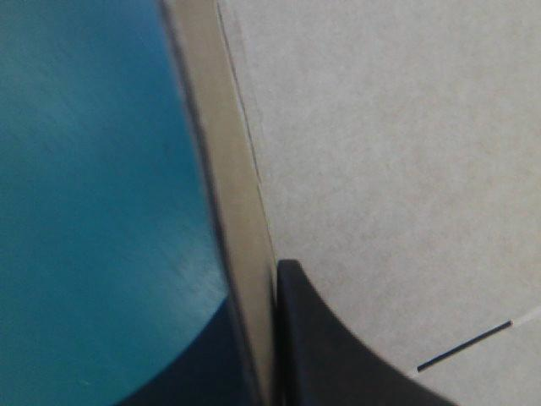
<question>Estimate the true distance between pixel 41,219 and pixel 98,84. (Unit: metres) A rough figure will do.</question>
<answer>It's about 0.10 metres.</answer>
<question>Could you estimate how far pixel 333,309 is from the camera in metres? A rough figure will do.</question>
<answer>I'd say 0.26 metres.</answer>
<question>What's the range from the camera to pixel 41,219 in metres? A rough figure will do.</question>
<answer>It's roughly 0.27 metres from the lens.</answer>
<question>For this image, is pixel 30,254 less than 0.2 metres away from the camera? Reply YES or NO.</question>
<answer>NO</answer>
<question>How far does pixel 284,343 lie from the point of view of this shot in metres? A rough figure will do.</question>
<answer>It's roughly 0.09 metres from the lens.</answer>
<question>Check if pixel 32,376 is closer to camera than pixel 367,305. Reply YES or NO.</question>
<answer>NO</answer>
<question>Camera distance of pixel 98,84 in metres? A rough figure will do.</question>
<answer>Roughly 0.26 metres from the viewpoint.</answer>
